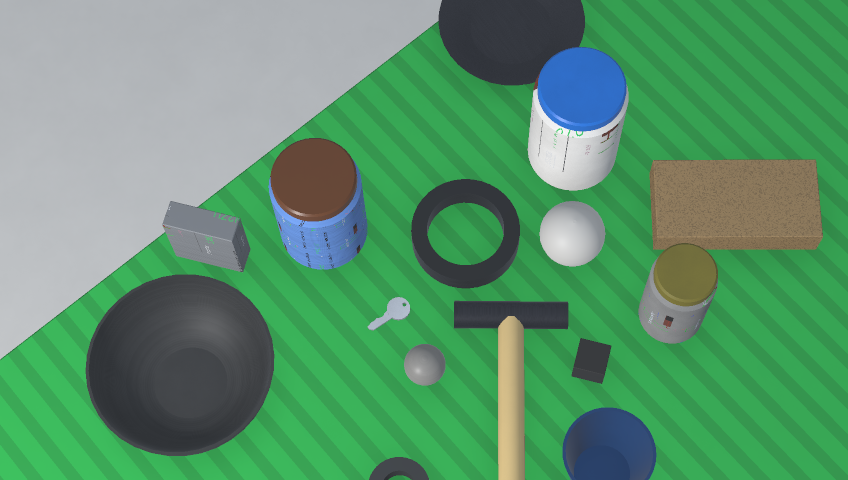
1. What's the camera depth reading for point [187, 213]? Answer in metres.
1.53m
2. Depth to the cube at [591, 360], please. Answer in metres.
1.53m
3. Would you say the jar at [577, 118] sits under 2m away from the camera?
Yes
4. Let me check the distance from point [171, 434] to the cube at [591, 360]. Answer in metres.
0.40m
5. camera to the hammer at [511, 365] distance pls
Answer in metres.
1.53m
